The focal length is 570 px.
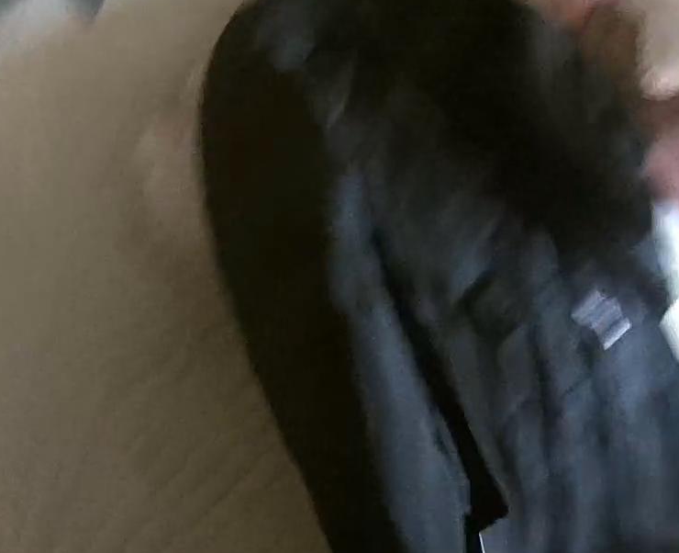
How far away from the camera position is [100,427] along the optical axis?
0.528ft

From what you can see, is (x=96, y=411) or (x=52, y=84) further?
(x=52, y=84)

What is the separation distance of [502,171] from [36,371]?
299 mm

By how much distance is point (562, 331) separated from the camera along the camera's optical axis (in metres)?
0.34

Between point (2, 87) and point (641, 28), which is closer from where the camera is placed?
point (2, 87)

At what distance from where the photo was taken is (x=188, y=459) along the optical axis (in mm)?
175

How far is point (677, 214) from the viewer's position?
1135 mm

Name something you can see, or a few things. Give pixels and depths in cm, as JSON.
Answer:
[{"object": "large black padded jacket", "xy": [463, 256], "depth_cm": 30.9}]

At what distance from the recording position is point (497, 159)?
13.96 inches

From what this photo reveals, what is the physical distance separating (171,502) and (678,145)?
117.1 centimetres

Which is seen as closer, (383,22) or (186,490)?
(186,490)

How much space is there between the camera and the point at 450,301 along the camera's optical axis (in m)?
0.28

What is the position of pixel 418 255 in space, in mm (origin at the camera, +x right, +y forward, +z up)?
(39, 280, 10)

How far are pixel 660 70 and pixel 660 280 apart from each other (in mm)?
787

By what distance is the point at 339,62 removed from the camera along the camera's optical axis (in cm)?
30.7

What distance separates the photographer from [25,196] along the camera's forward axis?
17.5 centimetres

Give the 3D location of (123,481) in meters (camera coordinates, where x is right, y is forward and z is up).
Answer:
(-0.068, 0.158, -0.059)

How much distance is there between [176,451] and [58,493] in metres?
0.04
